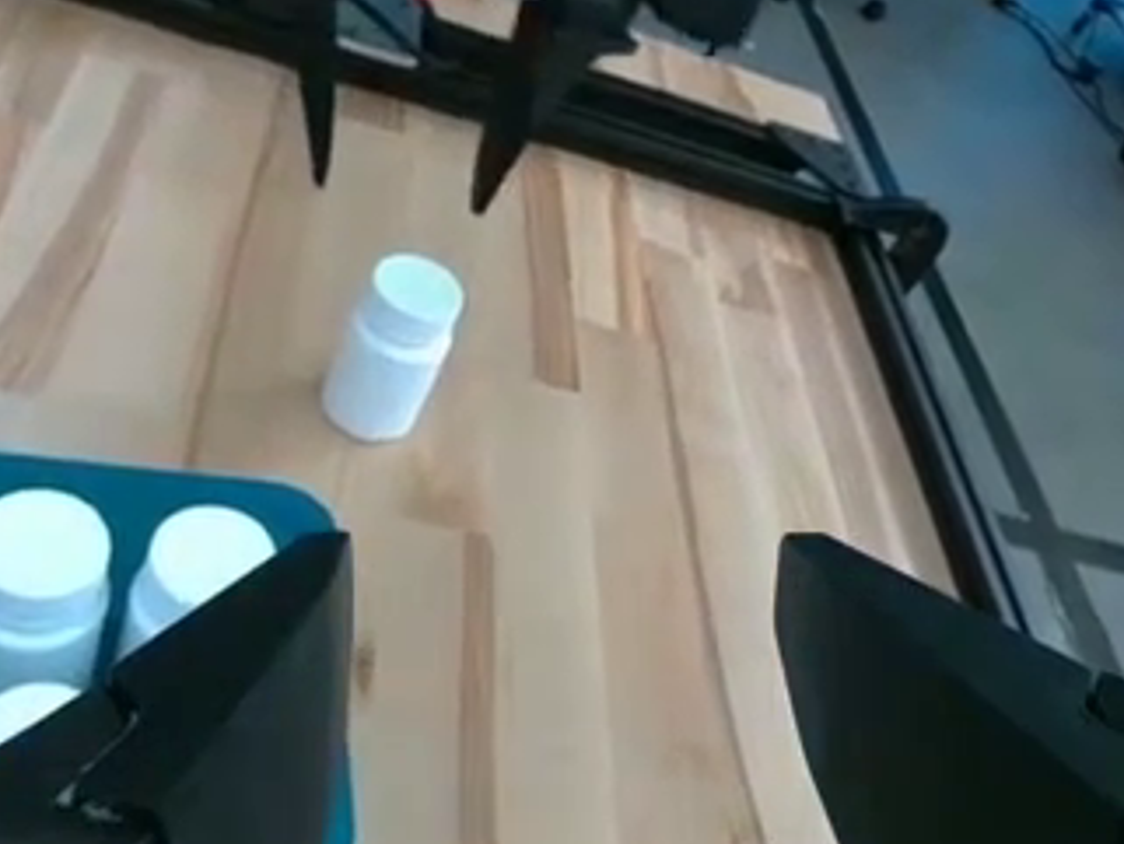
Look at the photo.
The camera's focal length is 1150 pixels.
How wide must the gripper open to fit around the round cap @ (414, 299)? A rough figure will do.
~3 cm
Depth reading at the round cap @ (414, 299)? A rough figure will do.
~43 cm
